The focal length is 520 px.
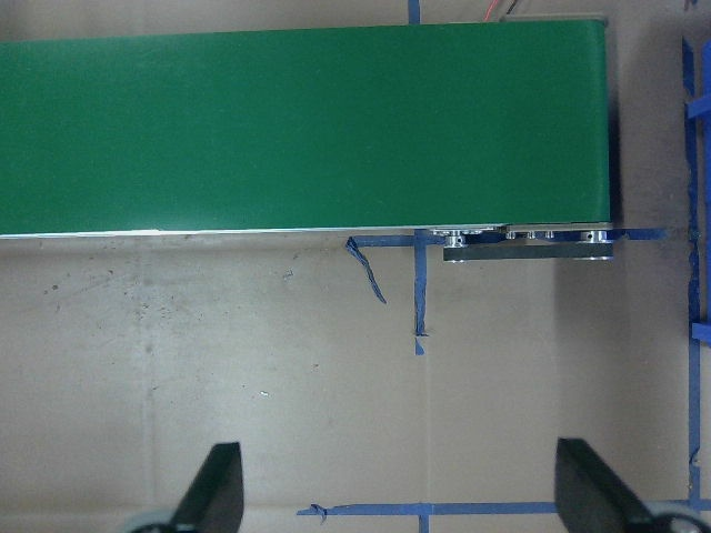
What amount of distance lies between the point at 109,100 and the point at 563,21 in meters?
0.348

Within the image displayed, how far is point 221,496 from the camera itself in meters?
0.125

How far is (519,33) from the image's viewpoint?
386 mm

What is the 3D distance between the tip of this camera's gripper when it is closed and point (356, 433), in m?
0.319

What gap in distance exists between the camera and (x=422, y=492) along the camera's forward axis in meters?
0.464

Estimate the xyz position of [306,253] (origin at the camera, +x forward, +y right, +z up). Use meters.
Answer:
(0.463, -0.046, 0.012)

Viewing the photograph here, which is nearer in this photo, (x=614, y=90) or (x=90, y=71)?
(x=90, y=71)

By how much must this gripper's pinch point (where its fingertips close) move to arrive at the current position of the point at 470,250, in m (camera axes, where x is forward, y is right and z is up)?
(0.245, 0.077, 0.070)

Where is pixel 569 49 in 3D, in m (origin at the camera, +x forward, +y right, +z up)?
(0.385, 0.158, 0.162)

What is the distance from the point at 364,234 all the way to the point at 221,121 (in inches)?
6.03

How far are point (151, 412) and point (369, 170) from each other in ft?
0.968

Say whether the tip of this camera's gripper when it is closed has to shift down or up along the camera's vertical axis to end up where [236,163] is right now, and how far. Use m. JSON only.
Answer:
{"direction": "up", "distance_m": 0.136}

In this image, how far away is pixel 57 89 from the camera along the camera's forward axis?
0.395m

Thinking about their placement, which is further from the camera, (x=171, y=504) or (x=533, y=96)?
(x=171, y=504)

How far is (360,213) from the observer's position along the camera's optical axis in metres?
0.390

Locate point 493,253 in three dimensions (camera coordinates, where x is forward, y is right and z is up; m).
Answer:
(0.401, 0.106, 0.010)

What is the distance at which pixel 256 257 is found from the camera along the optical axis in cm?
46.5

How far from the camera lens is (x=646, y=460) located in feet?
1.500

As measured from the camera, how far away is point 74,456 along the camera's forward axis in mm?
472

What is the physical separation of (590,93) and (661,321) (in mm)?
213

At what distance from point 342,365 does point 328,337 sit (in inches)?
1.14

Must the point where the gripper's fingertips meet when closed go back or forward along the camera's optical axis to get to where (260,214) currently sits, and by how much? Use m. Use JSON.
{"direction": "forward", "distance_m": 0.232}

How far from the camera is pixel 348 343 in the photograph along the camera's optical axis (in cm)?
46.4

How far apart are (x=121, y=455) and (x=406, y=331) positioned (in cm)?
28.3
